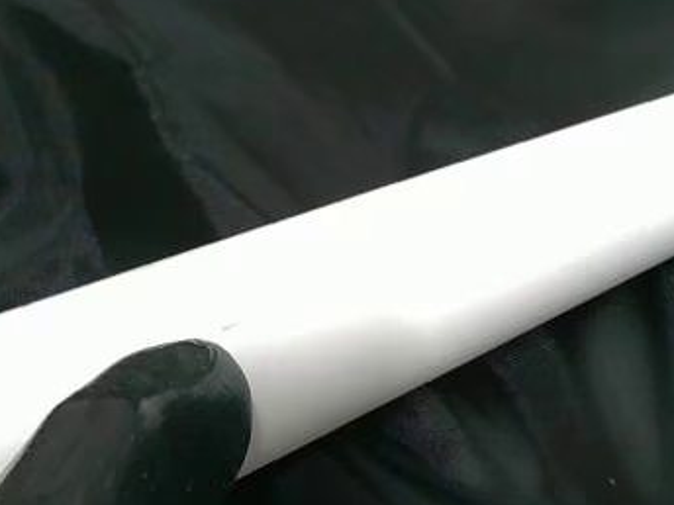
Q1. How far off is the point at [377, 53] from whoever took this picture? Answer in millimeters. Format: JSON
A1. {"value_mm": 214}

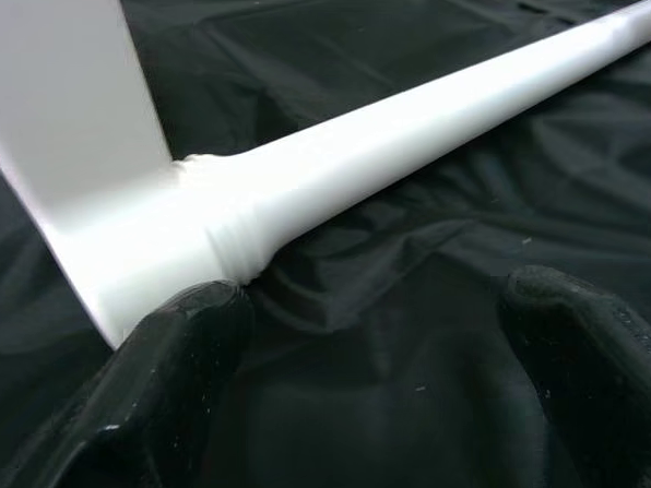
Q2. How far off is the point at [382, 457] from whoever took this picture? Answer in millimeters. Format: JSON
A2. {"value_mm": 102}

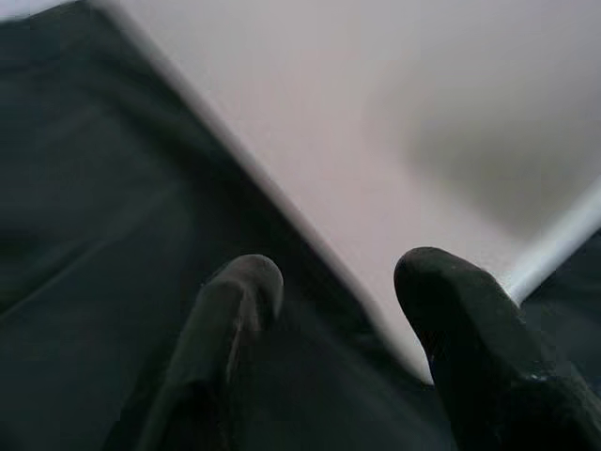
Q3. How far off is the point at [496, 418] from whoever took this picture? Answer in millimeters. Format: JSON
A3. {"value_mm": 60}

